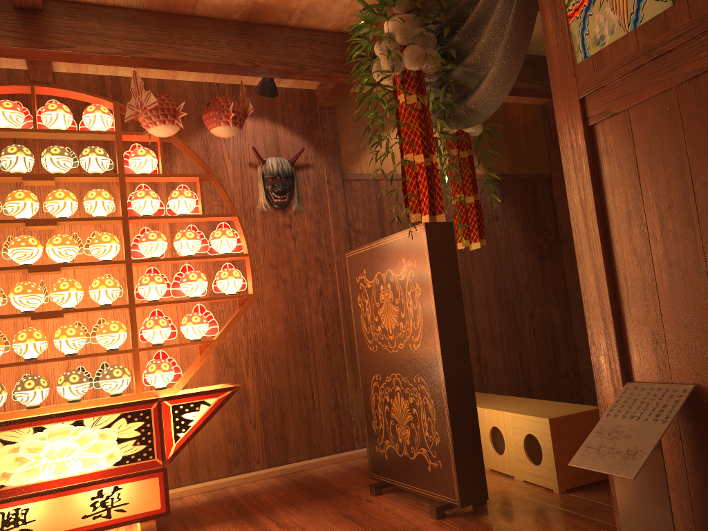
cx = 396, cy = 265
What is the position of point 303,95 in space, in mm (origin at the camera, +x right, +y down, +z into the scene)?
(-653, -1189, 4262)

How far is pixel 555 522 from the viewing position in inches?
93.1

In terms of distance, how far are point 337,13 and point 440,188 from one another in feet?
4.05

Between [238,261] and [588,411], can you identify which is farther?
[238,261]

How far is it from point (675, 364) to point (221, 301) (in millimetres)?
2784

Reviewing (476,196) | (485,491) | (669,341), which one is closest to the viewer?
(669,341)

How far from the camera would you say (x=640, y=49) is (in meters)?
1.82

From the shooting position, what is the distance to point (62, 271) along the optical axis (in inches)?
136

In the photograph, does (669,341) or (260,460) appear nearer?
(669,341)

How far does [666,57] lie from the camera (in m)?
1.75

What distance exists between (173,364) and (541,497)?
1921 mm

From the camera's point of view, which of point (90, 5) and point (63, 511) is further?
point (90, 5)

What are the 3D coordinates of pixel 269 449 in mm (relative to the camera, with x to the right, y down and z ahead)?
(-795, 1151, 3831)

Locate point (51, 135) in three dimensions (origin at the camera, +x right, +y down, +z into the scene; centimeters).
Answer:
(-169, -64, 300)

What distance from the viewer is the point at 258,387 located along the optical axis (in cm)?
385

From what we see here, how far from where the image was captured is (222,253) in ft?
10.8

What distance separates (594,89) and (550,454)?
63.7 inches

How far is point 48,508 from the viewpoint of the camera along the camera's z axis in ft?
8.68

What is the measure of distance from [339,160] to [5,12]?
2088 mm

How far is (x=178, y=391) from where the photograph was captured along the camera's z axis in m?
3.06

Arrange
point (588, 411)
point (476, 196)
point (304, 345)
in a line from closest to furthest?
point (588, 411), point (476, 196), point (304, 345)

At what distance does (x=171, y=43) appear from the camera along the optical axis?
10.1 ft

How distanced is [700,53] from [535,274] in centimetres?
336
